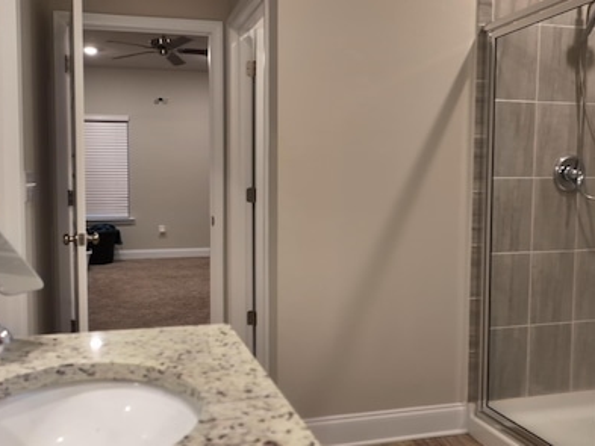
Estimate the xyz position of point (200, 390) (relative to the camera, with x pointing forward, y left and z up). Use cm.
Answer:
(96, 15, -27)

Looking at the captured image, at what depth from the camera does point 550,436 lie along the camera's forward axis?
2538 mm

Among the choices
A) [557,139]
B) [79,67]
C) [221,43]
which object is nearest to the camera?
[79,67]

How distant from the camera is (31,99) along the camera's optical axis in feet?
7.96

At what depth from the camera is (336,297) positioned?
268 cm

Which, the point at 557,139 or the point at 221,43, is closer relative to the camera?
the point at 557,139

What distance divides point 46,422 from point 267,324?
5.54 ft

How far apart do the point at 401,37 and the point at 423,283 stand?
110cm

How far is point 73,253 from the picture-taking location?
249 centimetres

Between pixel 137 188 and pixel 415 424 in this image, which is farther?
pixel 137 188

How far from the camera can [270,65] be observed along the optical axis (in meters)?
2.55

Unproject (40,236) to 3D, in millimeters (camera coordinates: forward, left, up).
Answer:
(2841, 1227, -65)

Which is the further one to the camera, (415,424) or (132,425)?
(415,424)

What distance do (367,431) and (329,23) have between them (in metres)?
1.80

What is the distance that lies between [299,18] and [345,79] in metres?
0.32

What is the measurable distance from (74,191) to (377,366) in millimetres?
1523

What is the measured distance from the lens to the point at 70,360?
1.10 meters

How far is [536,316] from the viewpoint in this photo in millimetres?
2834

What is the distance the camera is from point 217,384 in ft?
3.23

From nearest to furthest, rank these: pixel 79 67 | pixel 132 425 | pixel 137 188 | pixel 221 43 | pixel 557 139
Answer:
pixel 132 425, pixel 79 67, pixel 557 139, pixel 221 43, pixel 137 188

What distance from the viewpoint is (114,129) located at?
7.60 metres

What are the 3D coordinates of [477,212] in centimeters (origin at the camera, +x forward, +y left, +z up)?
(280, -82, 5)

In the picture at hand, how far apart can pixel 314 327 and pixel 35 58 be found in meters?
1.74
